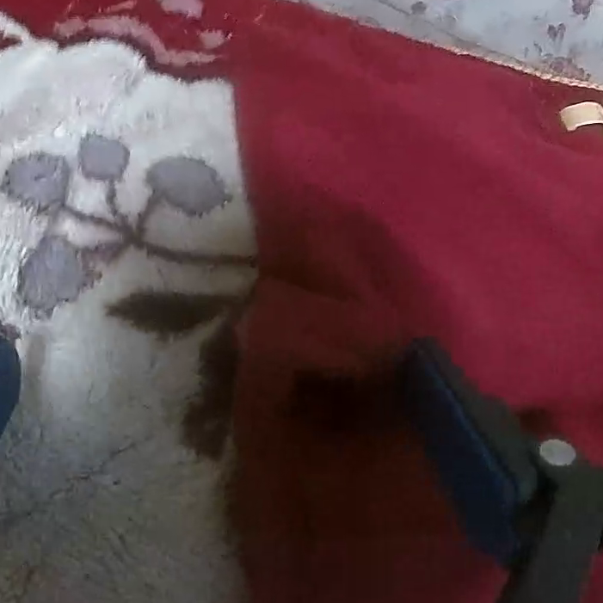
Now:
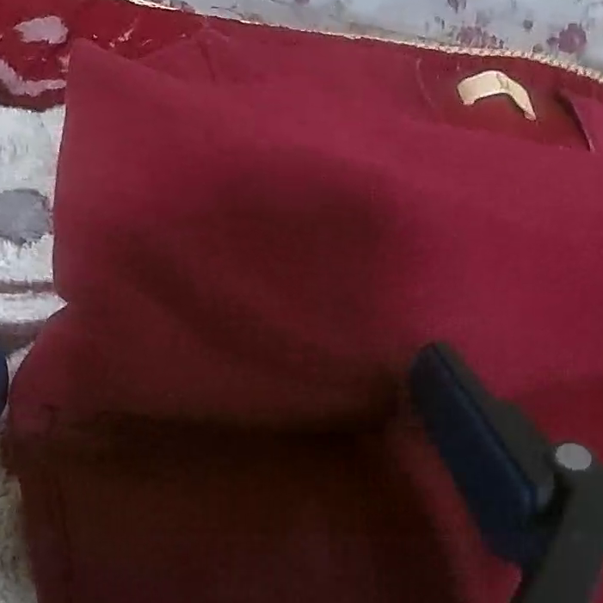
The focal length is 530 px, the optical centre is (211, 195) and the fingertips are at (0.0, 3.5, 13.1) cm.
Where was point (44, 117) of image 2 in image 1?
[194, 88]
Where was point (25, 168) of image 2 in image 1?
[184, 137]
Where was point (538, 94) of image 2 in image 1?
out of view
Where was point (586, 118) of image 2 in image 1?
out of view
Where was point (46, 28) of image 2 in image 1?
[183, 1]
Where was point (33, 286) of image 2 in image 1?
[212, 259]
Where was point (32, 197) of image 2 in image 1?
[199, 167]
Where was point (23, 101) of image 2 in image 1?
[171, 69]
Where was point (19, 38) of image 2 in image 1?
[158, 6]
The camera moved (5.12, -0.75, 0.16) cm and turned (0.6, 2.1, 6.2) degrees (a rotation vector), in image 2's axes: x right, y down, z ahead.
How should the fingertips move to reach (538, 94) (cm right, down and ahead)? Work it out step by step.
In image 1: out of view, so can't triangulate
Estimated depth ≈ 25.8 cm
Right of the camera ≈ 18.8 cm
Down from the camera ≈ -5.8 cm
From the fingertips = (right, down, depth) - fingertips = (18.8, -5.8, 25.8) - (0.0, 3.5, 13.1) = (18.8, -9.3, 12.7) cm
Would closing now pinch that exact spot? no
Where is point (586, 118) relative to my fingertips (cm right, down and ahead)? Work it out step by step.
In image 1: out of view, so can't triangulate
Estimated depth ≈ 23.4 cm
Right of the camera ≈ 20.5 cm
Down from the camera ≈ -4.2 cm
From the fingertips = (right, down, depth) - fingertips = (20.5, -4.2, 23.4) - (0.0, 3.5, 13.1) = (20.5, -7.7, 10.3) cm
Would closing now pinch that exact spot? no
